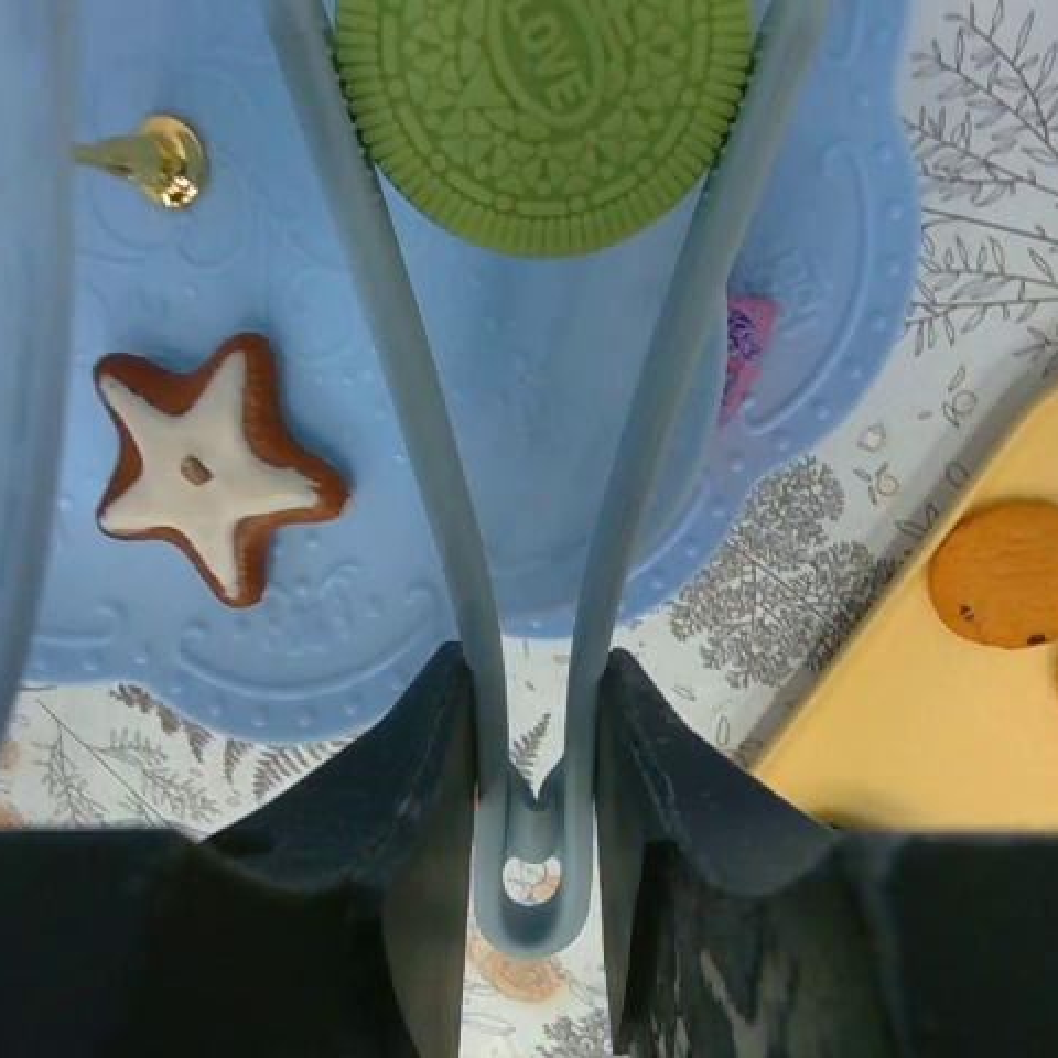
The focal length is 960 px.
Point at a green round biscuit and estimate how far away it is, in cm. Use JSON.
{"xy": [543, 100], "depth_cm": 9.9}
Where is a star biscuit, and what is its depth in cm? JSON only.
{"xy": [195, 463], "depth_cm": 16.7}
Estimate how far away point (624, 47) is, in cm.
9.8
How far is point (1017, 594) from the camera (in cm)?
25.2
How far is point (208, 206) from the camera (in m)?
0.161
